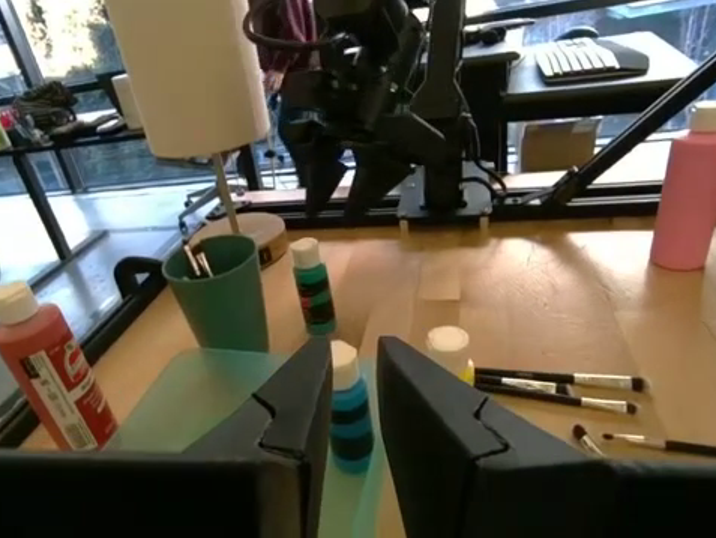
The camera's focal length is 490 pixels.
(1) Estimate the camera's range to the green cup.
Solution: Approximately 40.8 cm
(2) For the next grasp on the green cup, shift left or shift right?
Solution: Left
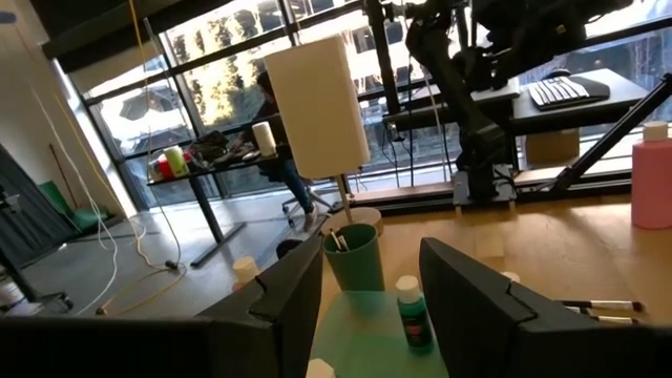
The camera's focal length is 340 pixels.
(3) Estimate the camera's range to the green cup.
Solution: Approximately 47.5 cm
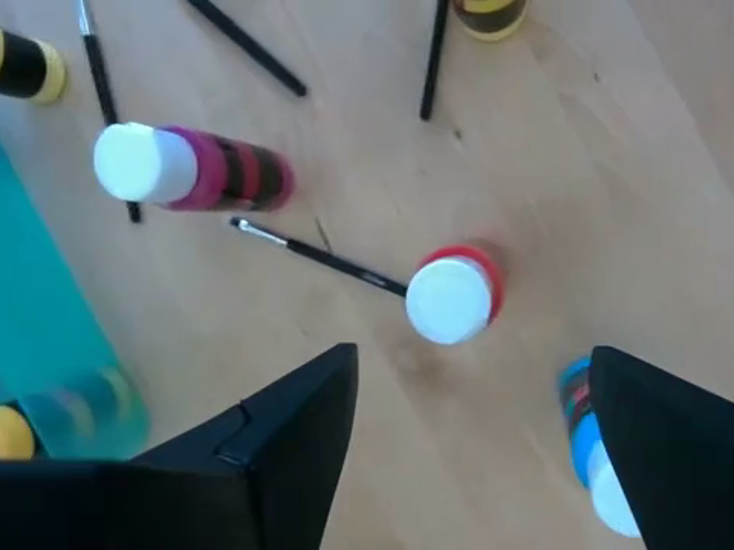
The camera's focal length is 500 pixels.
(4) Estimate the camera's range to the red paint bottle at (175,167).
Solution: Approximately 17.6 cm
